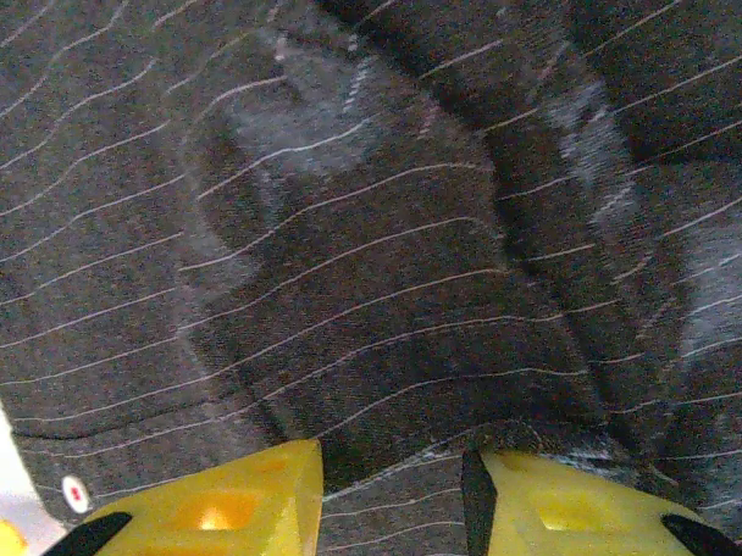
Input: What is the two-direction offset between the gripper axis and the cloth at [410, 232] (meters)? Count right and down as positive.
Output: 0.003, -0.040
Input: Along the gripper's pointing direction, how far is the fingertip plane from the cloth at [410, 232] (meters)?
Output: 0.022
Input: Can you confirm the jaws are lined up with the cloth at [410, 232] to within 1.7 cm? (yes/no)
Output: no
